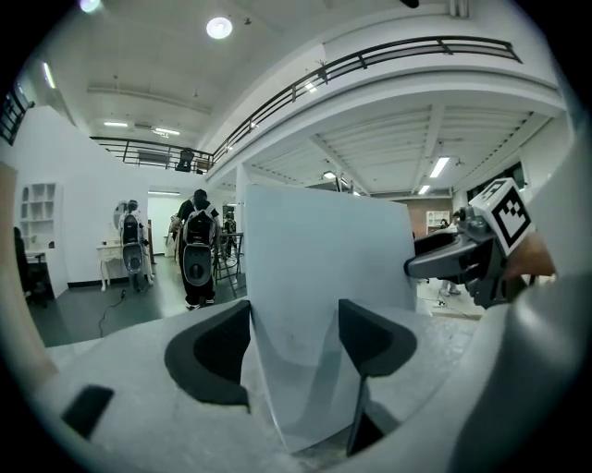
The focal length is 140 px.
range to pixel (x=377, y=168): 3.4 meters
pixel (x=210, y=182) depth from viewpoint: 3.9 meters
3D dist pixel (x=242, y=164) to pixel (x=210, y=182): 2.0 meters
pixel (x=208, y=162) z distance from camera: 4.3 meters
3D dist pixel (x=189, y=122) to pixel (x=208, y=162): 3.1 meters
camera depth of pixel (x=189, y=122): 4.4 meters
